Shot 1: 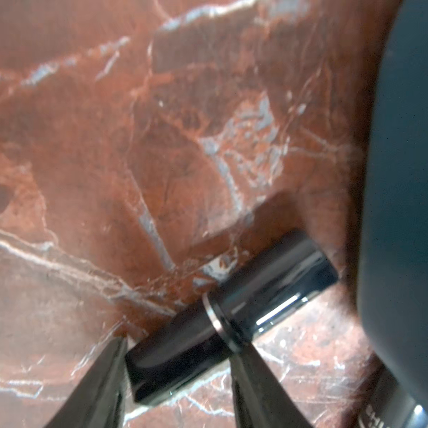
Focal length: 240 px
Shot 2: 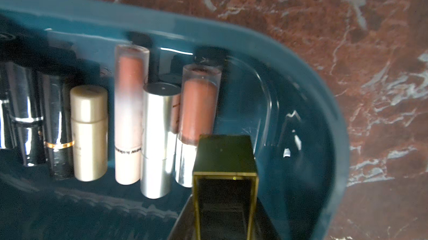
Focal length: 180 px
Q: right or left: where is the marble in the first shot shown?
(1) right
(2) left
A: (2) left
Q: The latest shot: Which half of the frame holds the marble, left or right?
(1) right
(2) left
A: (1) right
